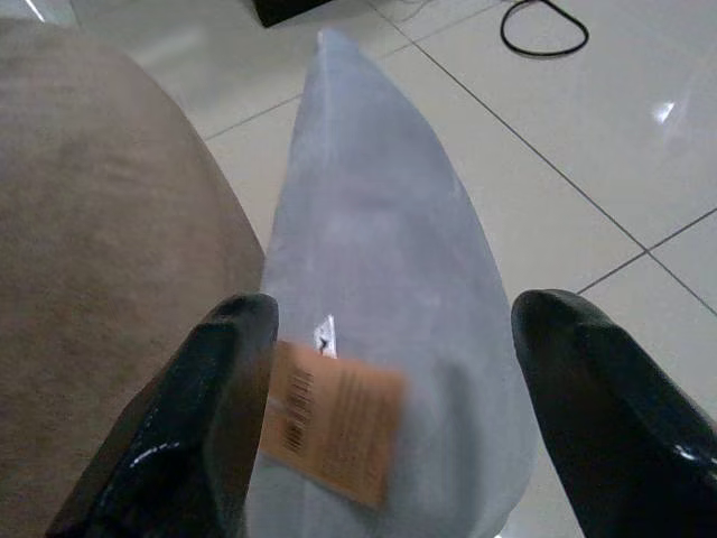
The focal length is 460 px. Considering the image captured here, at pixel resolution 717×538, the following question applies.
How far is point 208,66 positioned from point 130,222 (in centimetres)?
73.2

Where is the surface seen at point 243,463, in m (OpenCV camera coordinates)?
(-0.019, 0.032, 0.075)

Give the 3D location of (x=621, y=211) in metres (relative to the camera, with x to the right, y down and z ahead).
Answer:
(0.343, -0.074, 0.605)

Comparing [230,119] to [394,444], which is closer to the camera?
[394,444]

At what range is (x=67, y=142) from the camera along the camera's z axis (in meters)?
0.22

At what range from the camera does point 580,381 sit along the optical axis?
0.241 feet

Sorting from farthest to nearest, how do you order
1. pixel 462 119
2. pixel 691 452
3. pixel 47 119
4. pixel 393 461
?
pixel 462 119 → pixel 47 119 → pixel 393 461 → pixel 691 452

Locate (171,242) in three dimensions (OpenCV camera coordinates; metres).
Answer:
(-0.085, -0.011, 0.206)

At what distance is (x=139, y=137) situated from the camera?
23.7cm

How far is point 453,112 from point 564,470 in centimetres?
70.3

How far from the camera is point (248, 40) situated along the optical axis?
33.38 inches

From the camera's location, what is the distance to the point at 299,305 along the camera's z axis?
0.573ft

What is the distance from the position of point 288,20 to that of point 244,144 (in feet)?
0.99

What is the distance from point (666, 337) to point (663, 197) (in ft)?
0.66

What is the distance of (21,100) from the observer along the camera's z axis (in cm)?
23.3

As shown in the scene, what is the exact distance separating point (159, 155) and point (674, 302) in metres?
0.57

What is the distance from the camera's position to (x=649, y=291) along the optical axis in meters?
0.55

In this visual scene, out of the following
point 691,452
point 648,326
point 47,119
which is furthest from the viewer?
point 648,326

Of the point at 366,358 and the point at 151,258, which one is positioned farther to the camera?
the point at 151,258

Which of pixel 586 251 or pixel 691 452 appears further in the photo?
pixel 586 251

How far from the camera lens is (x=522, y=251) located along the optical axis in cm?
59.2

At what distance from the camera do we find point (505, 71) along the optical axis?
0.74 m

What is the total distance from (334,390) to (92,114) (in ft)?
0.65
